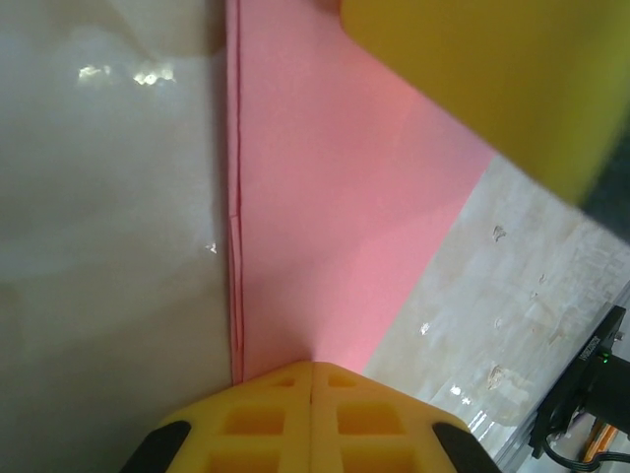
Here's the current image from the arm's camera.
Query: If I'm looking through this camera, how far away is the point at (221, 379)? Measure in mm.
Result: Approximately 77 millimeters.
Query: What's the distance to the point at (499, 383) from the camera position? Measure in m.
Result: Approximately 0.21 meters.
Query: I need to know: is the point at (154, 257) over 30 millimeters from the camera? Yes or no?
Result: Yes.
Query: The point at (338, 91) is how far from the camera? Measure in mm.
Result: Approximately 71 millimeters.
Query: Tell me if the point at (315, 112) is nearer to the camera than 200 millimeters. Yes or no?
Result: Yes.
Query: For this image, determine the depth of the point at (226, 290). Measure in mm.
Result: Approximately 70 millimeters.
